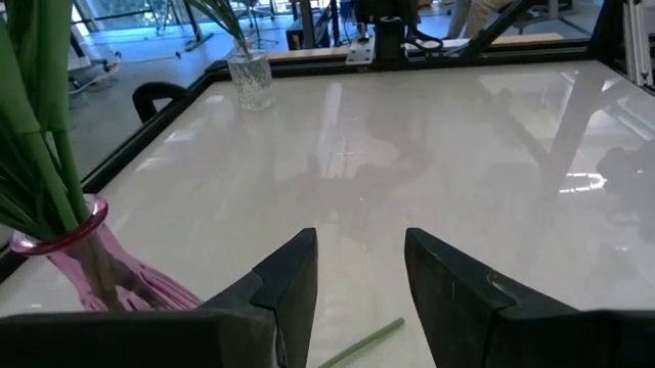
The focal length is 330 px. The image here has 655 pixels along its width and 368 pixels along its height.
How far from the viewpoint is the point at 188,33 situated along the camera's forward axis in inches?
172.86

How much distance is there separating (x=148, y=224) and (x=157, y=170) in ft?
0.367

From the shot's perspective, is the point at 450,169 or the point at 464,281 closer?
the point at 464,281

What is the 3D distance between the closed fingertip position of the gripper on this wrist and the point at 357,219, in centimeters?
21.8

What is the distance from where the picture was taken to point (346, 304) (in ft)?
0.833

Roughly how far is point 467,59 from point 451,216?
410mm

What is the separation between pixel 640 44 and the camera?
49.7cm

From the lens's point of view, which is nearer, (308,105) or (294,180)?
(294,180)

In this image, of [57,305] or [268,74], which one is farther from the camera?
[268,74]

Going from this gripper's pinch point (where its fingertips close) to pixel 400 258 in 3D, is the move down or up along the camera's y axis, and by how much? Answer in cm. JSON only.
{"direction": "down", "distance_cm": 4.1}

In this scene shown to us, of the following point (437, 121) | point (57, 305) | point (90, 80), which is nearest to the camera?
point (57, 305)

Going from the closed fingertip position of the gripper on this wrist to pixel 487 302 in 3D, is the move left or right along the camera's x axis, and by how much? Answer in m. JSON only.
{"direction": "right", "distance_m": 0.019}

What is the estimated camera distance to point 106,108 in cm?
276.3

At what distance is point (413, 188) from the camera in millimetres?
355

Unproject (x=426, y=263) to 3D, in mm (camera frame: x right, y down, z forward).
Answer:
(25, 20, 87)

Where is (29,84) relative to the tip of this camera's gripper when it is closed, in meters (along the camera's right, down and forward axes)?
(-0.112, -0.054, 0.001)

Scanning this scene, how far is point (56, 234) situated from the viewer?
0.128m

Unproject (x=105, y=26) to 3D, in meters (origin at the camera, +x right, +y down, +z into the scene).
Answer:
(-2.896, -2.085, 4.228)

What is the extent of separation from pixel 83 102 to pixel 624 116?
3.703 meters

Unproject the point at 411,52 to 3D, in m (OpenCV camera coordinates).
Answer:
(0.158, -0.261, 0.640)

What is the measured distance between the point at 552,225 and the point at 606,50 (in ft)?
1.502

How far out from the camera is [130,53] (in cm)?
410.4

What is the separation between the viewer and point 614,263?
25.7 cm

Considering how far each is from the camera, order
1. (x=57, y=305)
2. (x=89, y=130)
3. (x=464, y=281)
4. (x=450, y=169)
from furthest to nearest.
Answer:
(x=89, y=130) → (x=450, y=169) → (x=57, y=305) → (x=464, y=281)

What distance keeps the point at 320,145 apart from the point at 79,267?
1.087ft

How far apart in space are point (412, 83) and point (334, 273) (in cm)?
41.4

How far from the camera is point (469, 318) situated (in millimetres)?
66
